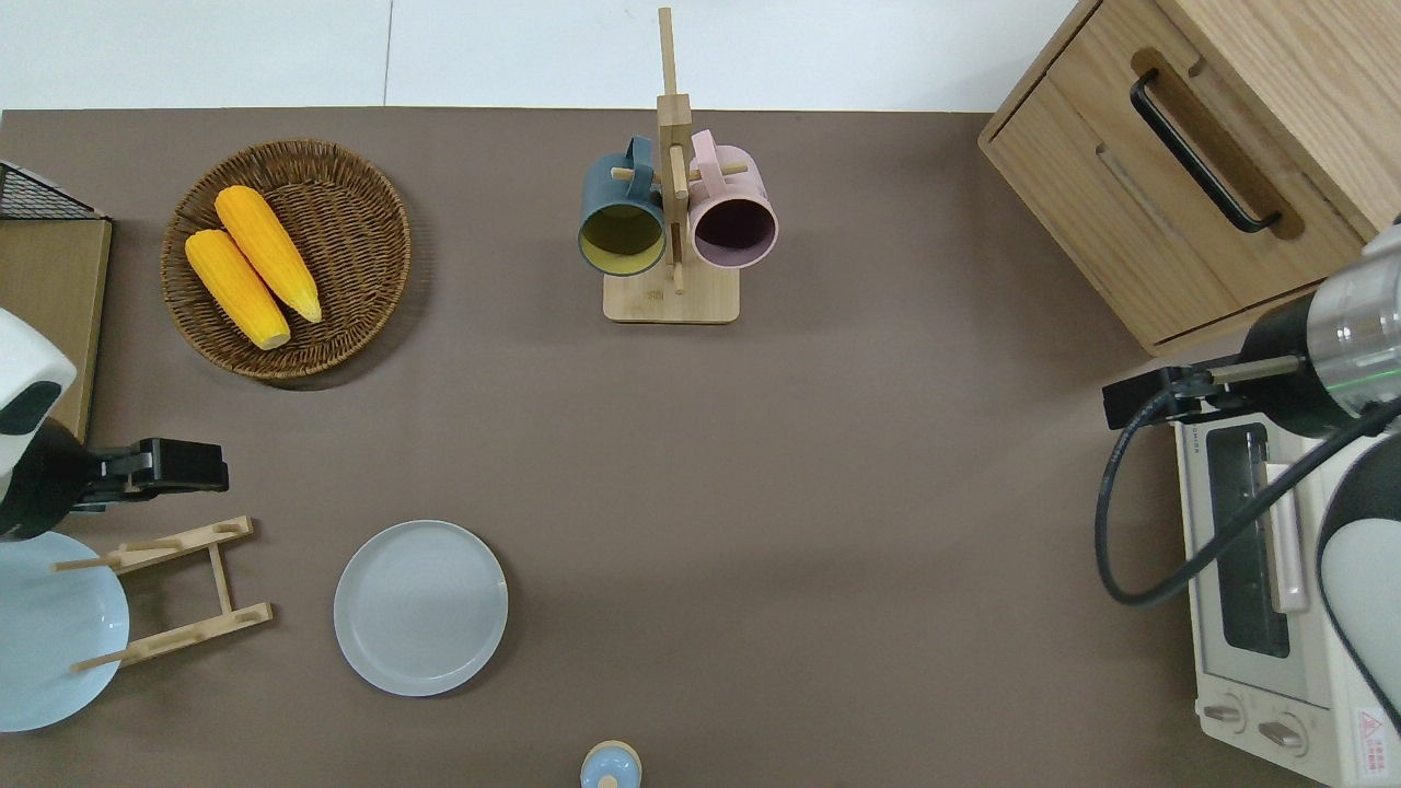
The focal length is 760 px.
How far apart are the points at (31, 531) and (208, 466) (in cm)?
9.7
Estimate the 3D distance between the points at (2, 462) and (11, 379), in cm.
4.3
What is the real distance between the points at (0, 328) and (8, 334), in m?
0.005
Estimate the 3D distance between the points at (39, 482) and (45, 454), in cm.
1.5
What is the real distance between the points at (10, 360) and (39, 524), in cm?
10.8
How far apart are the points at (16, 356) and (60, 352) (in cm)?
1.7
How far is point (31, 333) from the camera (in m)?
0.382
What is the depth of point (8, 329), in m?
0.377
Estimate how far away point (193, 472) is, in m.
0.483
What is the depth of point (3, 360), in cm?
37.0
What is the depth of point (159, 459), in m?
0.458
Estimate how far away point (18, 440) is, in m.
0.379
